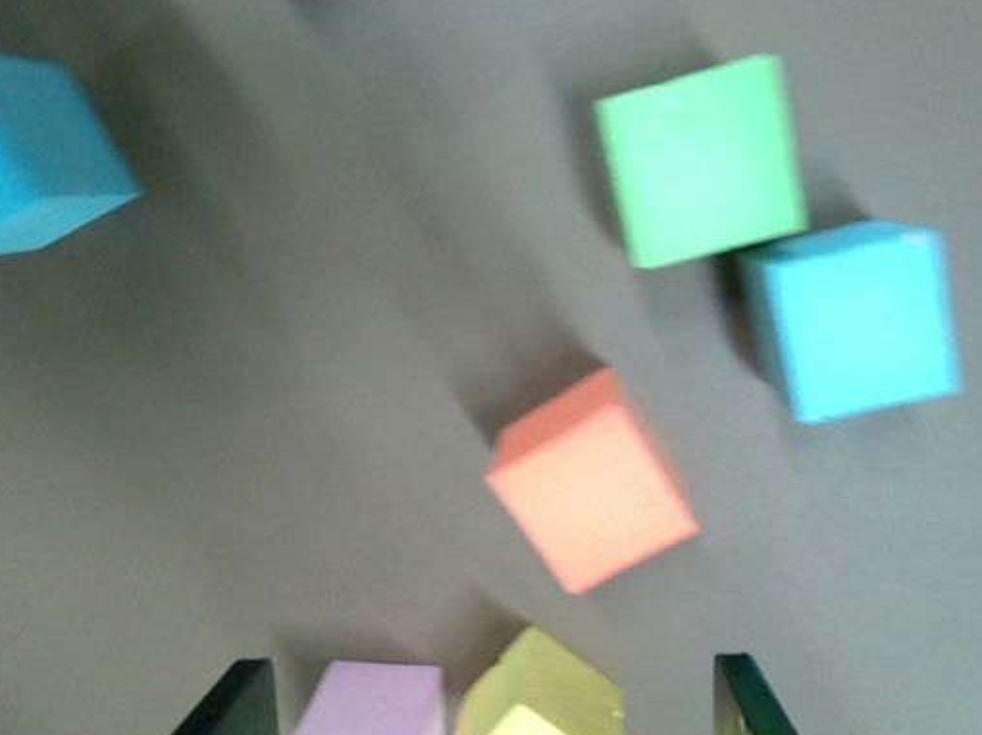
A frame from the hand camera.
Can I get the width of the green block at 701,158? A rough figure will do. To fit around the green block at 701,158, the fingers should spread 6 cm.
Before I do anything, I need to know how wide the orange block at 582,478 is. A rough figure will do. Measured across, the orange block at 582,478 comes to 6 cm.
